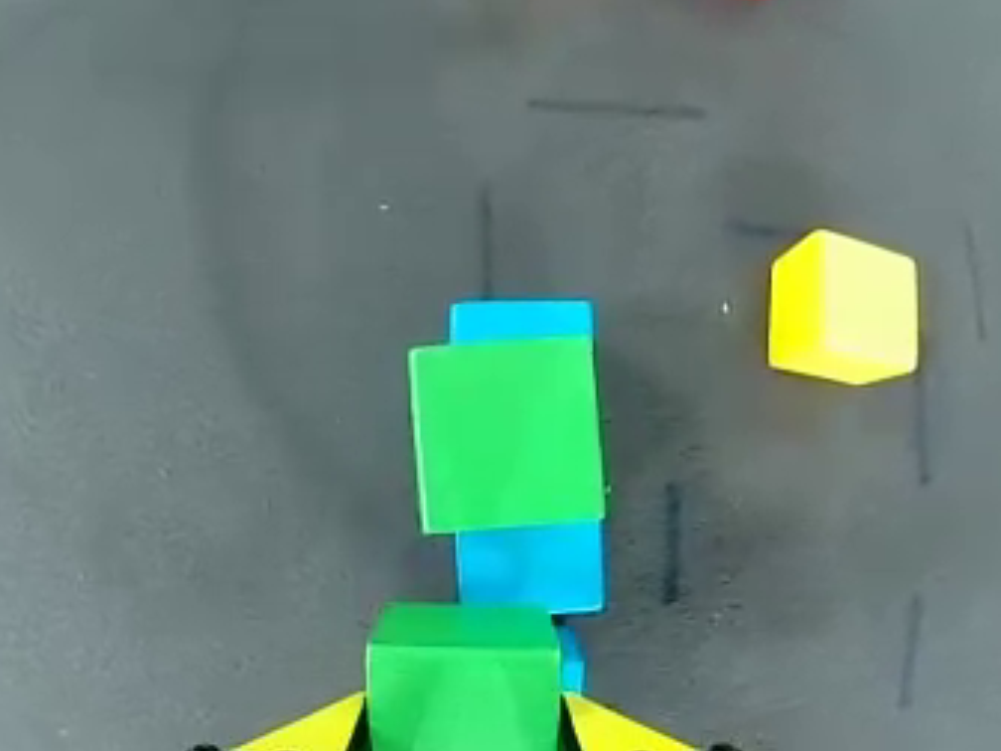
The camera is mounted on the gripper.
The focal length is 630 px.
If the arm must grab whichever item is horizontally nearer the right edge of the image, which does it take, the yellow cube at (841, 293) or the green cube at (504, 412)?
the yellow cube
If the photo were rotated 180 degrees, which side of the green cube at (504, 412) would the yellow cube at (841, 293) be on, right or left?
left
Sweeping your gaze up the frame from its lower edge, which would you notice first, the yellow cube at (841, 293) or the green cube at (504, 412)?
the green cube
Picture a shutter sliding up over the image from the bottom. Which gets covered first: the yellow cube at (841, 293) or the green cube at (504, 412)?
the green cube
